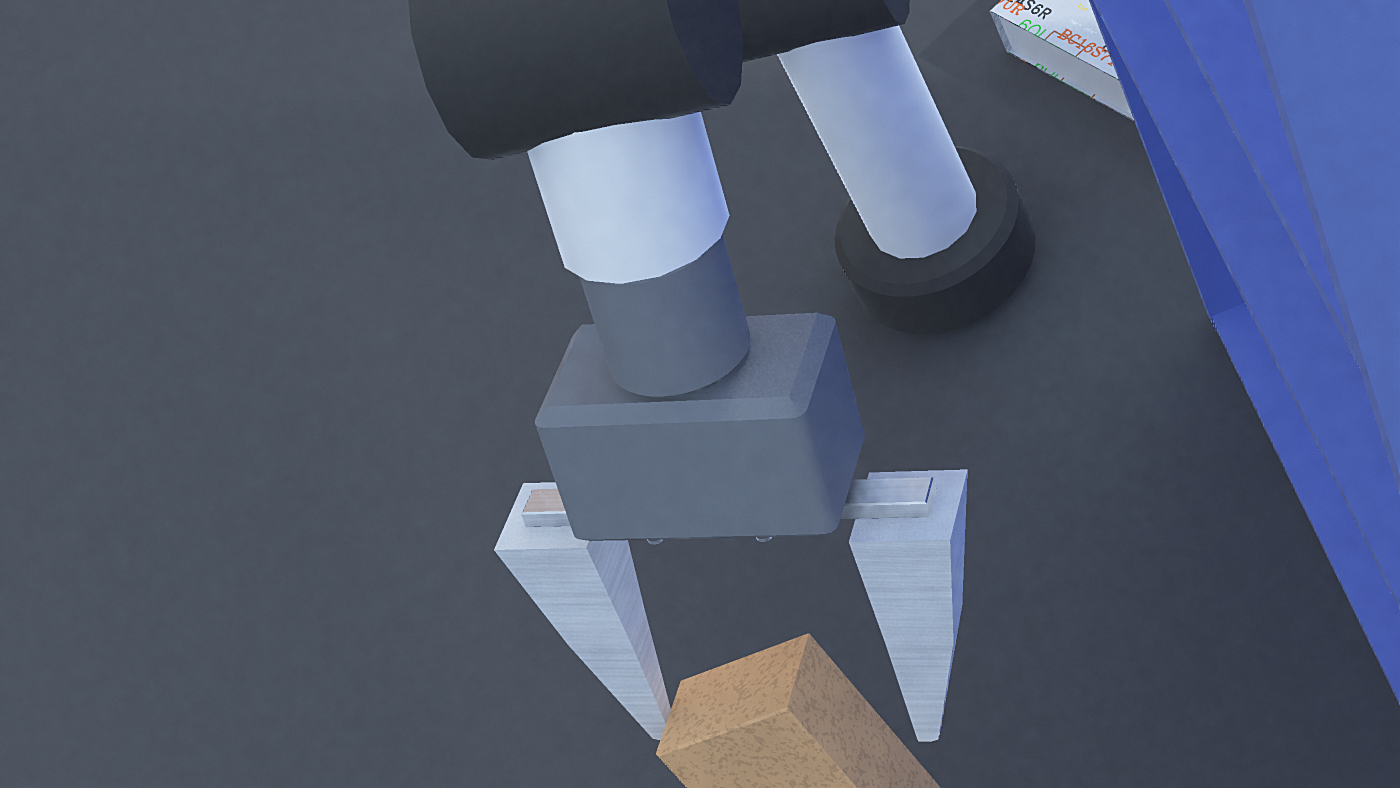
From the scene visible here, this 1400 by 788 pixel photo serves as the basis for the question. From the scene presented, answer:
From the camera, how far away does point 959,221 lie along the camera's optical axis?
1.144 metres

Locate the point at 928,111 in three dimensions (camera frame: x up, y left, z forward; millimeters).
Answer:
(116, -94, 1104)

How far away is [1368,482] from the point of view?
791 mm

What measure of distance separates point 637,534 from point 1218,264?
38.3 cm

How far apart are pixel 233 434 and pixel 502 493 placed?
16.4 cm

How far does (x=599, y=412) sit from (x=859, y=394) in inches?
16.10

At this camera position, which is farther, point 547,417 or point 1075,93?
point 1075,93

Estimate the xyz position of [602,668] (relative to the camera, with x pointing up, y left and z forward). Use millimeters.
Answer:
(-88, 31, 857)

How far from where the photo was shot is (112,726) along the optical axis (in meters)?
1.214

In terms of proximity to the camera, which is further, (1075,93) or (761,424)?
(1075,93)

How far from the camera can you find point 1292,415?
1063mm

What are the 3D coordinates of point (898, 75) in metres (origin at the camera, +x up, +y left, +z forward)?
(0.128, -0.080, 1.079)

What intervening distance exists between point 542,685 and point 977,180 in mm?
288

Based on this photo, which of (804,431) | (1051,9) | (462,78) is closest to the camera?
(462,78)

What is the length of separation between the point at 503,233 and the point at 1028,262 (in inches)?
11.01

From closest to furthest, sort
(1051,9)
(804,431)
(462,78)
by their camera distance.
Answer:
(462,78) → (804,431) → (1051,9)

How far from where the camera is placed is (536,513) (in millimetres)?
821

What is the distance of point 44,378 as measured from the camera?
1372mm

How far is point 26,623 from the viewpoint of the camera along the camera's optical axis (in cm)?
127.3

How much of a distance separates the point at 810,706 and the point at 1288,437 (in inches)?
11.90

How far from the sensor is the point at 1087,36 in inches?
47.21

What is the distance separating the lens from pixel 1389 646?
0.987m
